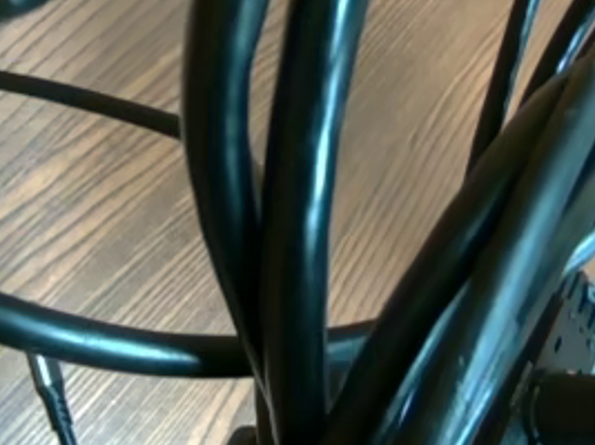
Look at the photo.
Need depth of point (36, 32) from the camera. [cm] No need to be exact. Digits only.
38
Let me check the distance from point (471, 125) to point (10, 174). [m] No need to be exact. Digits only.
0.39
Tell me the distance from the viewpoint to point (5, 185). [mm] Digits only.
359
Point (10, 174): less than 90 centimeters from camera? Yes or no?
Yes.
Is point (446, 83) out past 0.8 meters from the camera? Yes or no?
No.
